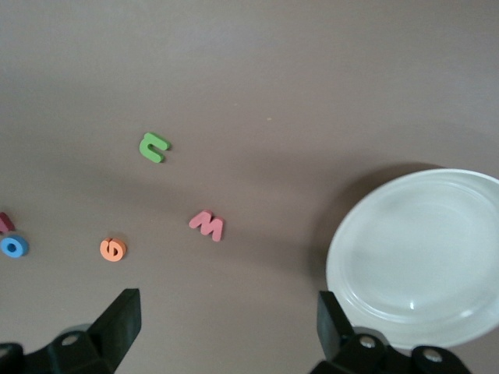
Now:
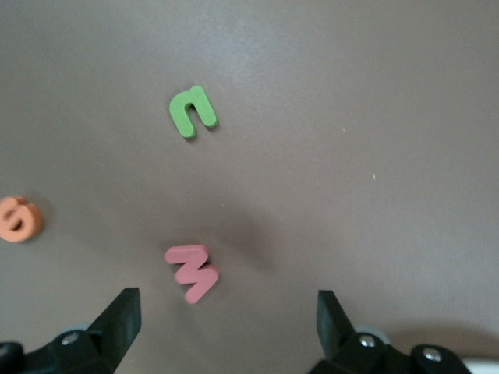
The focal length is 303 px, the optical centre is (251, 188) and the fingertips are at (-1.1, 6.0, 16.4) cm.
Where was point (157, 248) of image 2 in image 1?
[184, 224]
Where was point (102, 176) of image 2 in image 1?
[135, 205]
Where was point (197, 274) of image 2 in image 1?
[211, 225]
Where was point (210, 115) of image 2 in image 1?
[162, 144]
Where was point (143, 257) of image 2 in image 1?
[180, 233]
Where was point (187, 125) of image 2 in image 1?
[155, 156]
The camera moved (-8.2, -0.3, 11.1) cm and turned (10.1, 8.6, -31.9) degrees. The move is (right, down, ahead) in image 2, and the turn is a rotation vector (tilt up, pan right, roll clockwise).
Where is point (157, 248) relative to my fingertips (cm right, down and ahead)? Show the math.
In image 1: (184, 224)
Lens distortion: small
With the camera's turn undone = (184, 224) rotated by (-10.1, -8.6, 31.9) degrees = (109, 223)
Shift in x = 109 - 157 = -48 px
Pixels from centre = 109 - 251 = -142 px
Depth = (focal length * move right - pixels from centre * move ahead) / shift = (303 * (-8.2) - (-142) * 11.1) / (-48) = (-2484.6 - (-1576.2)) / (-48) = -908.4 / (-48) = 18.9 cm
Right of the camera = (x - centre x) * depth / focal length = (157 - 251) * 18.9 / 303 = -5.9 cm
Down from the camera = (y - centre y) * depth / focal length = (248 - 188) * 18.9 / 303 = 3.7 cm
From the fingertips = (right, down, depth) - fingertips = (-5.9, 3.7, 18.9) - (-1.1, 6.0, 16.4) = (-4.8, -2.3, 2.5) cm
If I closed now, would that point be between the fingertips? no
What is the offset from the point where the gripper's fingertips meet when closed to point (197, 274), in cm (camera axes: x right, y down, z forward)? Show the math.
In image 1: (211, 225)
Lens distortion: small
With the camera's turn undone = (211, 225) rotated by (-10.1, -8.6, 31.9) degrees = (134, 239)
Shift in x = 134 - 197 = -63 px
Pixels from centre = 134 - 251 = -117 px
Depth = (focal length * move right - pixels from centre * move ahead) / shift = (303 * (-8.2) - (-117) * 11.1) / (-63) = (-2484.6 - (-1298.7)) / (-63) = -1185.9 / (-63) = 18.8 cm
Right of the camera = (x - centre x) * depth / focal length = (197 - 251) * 18.8 / 303 = -3.4 cm
Down from the camera = (y - centre y) * depth / focal length = (274 - 188) * 18.8 / 303 = 5.3 cm
From the fingertips = (right, down, depth) - fingertips = (-3.4, 5.3, 18.8) - (-1.1, 6.0, 16.4) = (-2.3, -0.7, 2.4) cm
If I closed now, would that point be between the fingertips? no
